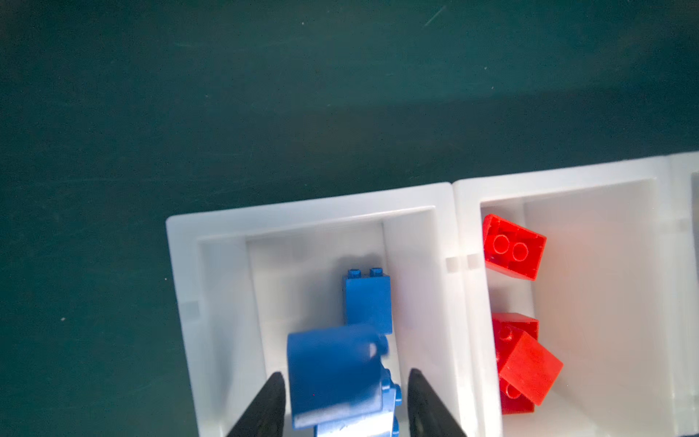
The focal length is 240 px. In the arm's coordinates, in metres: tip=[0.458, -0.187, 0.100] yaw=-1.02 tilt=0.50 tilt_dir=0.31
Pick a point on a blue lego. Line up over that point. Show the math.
Blue lego: pixel (367, 290)
Going straight down, the gripper lands at: (342, 369)
Offset right in the image ≈ 0.026 m
Offset up in the image ≈ 0.013 m
Image right, in the arm's axes = (cos(yaw), sin(yaw)) = (cos(-1.02), sin(-1.02)) = (0.523, -0.852)
Image up, in the arm's axes = (-sin(yaw), cos(yaw)) = (0.852, 0.523)
Move = offset right * image right + offset up * image up = 0.026 * (0.523, -0.852) + 0.013 * (0.852, 0.523) = (0.025, -0.015) m
New position = tip + move = (0.458, -0.187) + (0.025, -0.015) = (0.483, -0.202) m
Distance to move = sqrt(0.025^2 + (-0.015)^2) = 0.029 m
Lined up already (within 0.02 m)? 0.029 >= 0.02, so no
